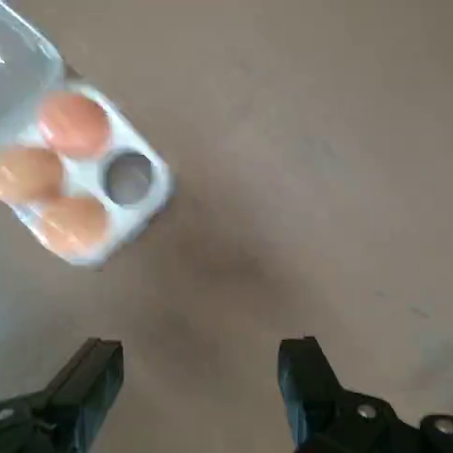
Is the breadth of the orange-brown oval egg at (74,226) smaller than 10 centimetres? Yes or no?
Yes.

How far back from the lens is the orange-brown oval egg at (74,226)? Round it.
25 centimetres.

